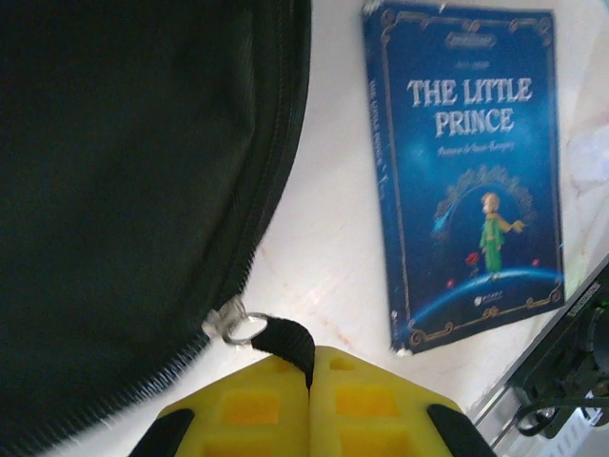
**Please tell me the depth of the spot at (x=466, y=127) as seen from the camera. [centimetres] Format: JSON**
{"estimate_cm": 23.9}

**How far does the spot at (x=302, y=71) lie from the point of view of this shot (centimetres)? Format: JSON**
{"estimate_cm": 19.8}

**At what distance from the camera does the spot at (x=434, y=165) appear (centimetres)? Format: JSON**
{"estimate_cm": 23.2}

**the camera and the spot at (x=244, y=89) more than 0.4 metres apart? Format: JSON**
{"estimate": false}

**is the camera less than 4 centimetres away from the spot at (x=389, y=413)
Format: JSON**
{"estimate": false}

